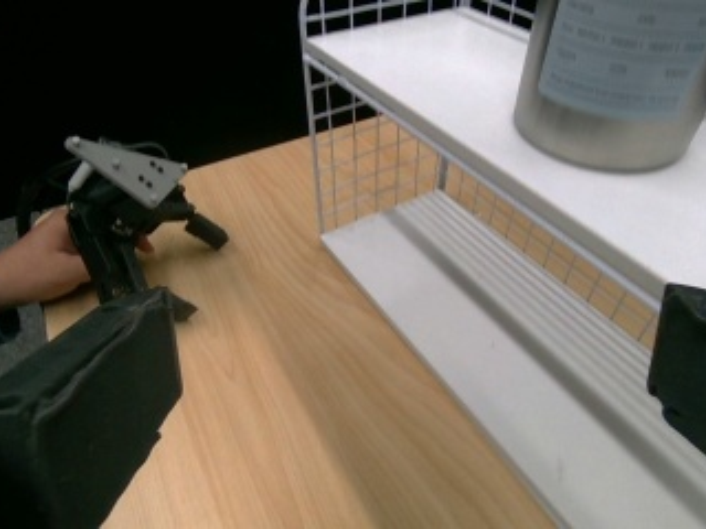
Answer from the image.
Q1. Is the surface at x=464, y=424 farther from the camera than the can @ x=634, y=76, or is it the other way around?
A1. The surface at x=464, y=424.

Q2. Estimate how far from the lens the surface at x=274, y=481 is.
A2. Approximately 0.320 m.

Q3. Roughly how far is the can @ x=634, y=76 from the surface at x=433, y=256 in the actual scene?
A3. Approximately 0.275 m.

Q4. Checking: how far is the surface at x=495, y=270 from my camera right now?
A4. Approximately 0.436 m.

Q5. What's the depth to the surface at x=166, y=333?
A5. Approximately 0.082 m.

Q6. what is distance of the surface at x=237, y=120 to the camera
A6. Approximately 1.442 m.

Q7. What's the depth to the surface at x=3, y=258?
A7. Approximately 0.415 m.

